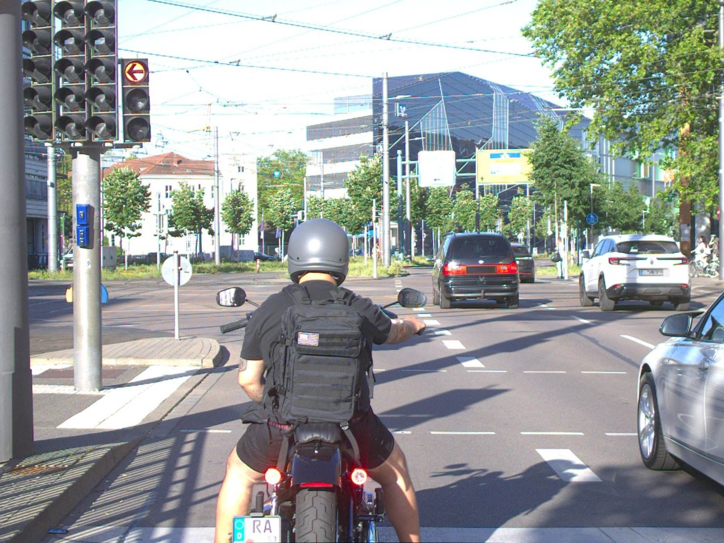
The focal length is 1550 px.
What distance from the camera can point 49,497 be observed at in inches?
334

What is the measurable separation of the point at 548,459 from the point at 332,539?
17.7 feet

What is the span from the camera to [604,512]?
28.9 feet

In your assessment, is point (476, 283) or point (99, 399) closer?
point (99, 399)

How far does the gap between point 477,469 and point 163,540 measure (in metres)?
3.12

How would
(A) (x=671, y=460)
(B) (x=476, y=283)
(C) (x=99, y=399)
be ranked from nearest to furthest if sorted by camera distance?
1. (A) (x=671, y=460)
2. (C) (x=99, y=399)
3. (B) (x=476, y=283)

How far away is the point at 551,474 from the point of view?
10.3m

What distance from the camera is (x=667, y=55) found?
62430mm

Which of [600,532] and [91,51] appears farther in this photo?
[91,51]

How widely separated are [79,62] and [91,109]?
0.47 metres

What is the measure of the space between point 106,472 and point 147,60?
616 centimetres

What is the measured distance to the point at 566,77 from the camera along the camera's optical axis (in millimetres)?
70987

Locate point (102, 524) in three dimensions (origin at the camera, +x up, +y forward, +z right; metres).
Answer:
(-1.38, 8.51, -1.43)

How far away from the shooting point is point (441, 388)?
1604 centimetres

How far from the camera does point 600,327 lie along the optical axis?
2663 centimetres

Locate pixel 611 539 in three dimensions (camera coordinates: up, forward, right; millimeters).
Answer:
(-1383, 8074, 1299)

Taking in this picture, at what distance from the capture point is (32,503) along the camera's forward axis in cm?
826

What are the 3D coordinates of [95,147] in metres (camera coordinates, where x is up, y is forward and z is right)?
(1.18, 14.88, -2.56)

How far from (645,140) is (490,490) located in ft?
205

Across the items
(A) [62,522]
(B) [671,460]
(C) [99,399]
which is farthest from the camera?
(C) [99,399]

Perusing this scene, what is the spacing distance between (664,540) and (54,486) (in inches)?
135

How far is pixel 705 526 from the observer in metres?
8.42
